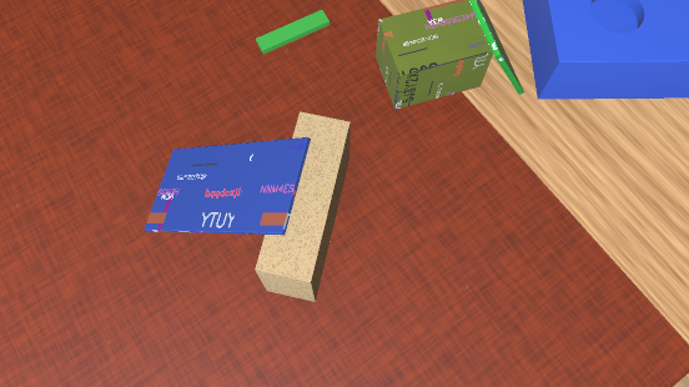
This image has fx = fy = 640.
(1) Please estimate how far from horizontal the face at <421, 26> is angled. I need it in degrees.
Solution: 0
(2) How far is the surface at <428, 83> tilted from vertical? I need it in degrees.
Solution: 0
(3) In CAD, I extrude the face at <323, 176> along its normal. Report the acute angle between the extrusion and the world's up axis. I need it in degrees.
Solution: 0
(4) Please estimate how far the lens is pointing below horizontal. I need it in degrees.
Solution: 71
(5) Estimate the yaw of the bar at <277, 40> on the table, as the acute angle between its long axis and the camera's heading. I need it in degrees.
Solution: 62
